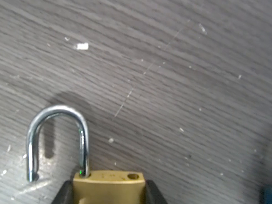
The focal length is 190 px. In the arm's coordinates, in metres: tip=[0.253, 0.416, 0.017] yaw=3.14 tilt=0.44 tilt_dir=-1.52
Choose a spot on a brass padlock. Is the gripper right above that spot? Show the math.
Brass padlock: pixel (108, 202)
Going straight down, the gripper lands at: (107, 190)
Gap right in the picture: about 0.001 m
Gap up in the picture: about -0.001 m
Picture right, in the arm's axes = (cos(yaw), sin(yaw)) = (cos(3.14), sin(3.14)) = (-1.000, 0.002)
Picture up, in the arm's axes = (-sin(yaw), cos(yaw)) = (-0.002, -1.000)
Move = gap right * picture right + gap up * picture up = 0.001 * (-1.000, 0.002) + (-0.001) * (-0.002, -1.000) = (-0.001, 0.001) m
Goal = tip + move = (0.253, 0.416) + (-0.001, 0.001) = (0.252, 0.417) m
Length of the move = sqrt((-0.001)^2 + 0.001^2) = 0.001 m
Lined up (within 0.02 m)? 0.001 < 0.02, so yes
